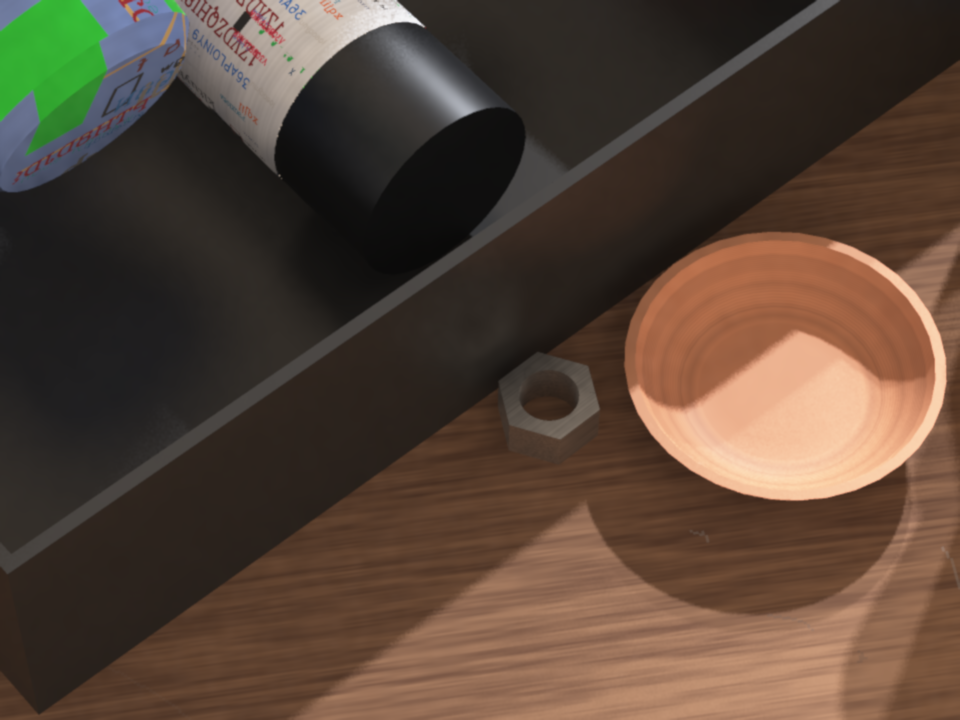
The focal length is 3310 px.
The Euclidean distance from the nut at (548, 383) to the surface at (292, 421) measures 9.5 centimetres.
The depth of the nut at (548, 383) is 93.2 centimetres.
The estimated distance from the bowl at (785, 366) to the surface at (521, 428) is 8.1 centimetres.
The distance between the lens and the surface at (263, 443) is 86.4 centimetres.
